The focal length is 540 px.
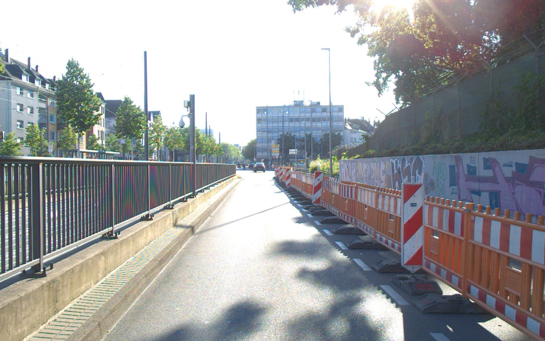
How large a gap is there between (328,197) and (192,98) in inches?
205

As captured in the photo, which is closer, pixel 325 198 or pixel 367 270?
pixel 367 270

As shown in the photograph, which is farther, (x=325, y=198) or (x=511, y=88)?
(x=325, y=198)

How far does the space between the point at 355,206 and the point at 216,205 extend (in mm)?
6613

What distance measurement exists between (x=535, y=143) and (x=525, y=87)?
3.72 meters

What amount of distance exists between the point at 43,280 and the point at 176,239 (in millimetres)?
5188

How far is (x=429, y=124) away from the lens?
67.9ft

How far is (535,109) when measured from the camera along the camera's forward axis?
507 inches

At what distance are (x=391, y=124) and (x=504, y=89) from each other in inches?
484

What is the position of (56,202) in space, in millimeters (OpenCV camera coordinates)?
(-2085, 290, 5179)

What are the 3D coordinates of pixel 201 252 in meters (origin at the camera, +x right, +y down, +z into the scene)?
(-1.21, 1.33, 9.13)

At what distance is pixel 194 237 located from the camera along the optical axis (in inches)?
431

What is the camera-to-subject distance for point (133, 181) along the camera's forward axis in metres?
8.50

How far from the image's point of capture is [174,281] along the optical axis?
22.6ft

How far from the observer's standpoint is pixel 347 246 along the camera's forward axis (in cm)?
1020

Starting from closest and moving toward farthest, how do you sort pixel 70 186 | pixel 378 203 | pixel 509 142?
pixel 70 186 < pixel 378 203 < pixel 509 142

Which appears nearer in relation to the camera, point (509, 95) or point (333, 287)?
point (333, 287)

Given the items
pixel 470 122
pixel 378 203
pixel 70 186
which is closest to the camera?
pixel 70 186

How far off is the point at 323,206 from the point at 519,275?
13.7m

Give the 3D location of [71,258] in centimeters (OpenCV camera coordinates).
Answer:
(-207, 86, 553)

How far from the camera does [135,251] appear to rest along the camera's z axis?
306 inches

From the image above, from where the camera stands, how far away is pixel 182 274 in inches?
288

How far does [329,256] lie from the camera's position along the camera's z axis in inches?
357
